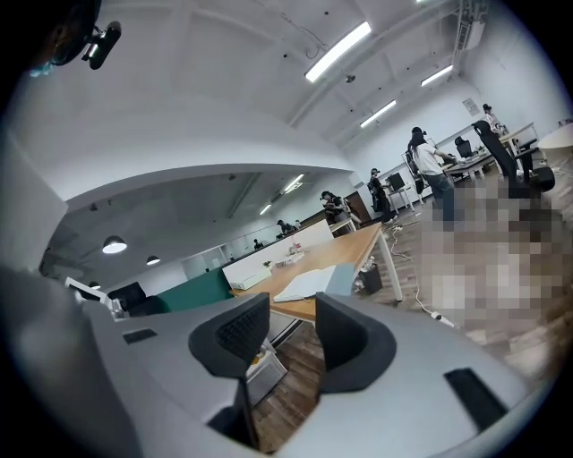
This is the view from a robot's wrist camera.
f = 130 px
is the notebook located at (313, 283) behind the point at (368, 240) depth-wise No.
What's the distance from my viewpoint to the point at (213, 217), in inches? 213.9 in, roughly.
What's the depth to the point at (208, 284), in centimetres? Close to 103.5 cm.
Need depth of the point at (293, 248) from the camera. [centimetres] Looks like 144.6 cm.
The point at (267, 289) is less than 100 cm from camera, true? Yes.
